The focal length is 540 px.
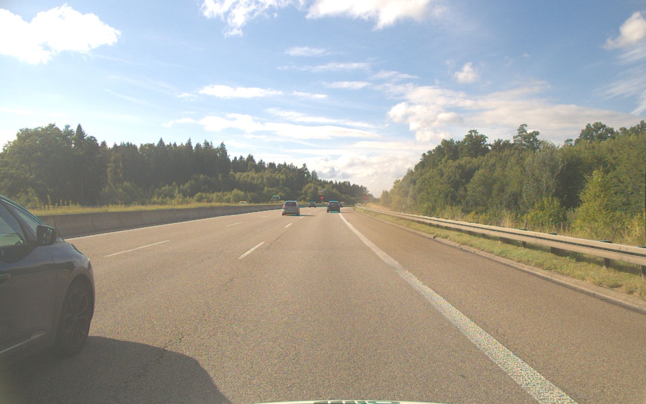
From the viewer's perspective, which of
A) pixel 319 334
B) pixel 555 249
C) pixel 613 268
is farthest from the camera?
pixel 555 249

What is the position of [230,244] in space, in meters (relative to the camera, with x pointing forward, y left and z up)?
(18.96, 3.40, -1.53)

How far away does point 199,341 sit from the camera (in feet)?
19.5

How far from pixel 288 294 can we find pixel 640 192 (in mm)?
51416

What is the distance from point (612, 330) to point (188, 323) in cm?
532

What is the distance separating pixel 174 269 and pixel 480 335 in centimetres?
756

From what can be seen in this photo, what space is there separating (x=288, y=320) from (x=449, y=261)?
8110 mm

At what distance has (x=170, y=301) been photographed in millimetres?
8057

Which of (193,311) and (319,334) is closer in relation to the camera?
(319,334)

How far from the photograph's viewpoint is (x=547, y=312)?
7880 millimetres

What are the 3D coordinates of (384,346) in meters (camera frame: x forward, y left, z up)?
(5.80, -0.59, -1.50)

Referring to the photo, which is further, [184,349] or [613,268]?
[613,268]

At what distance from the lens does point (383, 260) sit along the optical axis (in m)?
14.3

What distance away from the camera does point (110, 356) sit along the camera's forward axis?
5.26 metres

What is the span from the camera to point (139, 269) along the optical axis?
39.3 feet

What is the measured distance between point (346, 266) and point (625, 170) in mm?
52576

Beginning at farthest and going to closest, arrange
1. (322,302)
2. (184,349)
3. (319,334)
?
(322,302)
(319,334)
(184,349)

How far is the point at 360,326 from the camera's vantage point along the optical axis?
6675 millimetres

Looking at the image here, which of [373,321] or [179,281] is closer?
[373,321]

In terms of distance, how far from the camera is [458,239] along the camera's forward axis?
20.8 metres

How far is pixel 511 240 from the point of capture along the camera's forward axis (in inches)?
710

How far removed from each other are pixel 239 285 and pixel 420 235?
1682 cm

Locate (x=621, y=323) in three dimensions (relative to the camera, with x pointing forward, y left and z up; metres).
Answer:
(7.19, -3.88, -1.57)
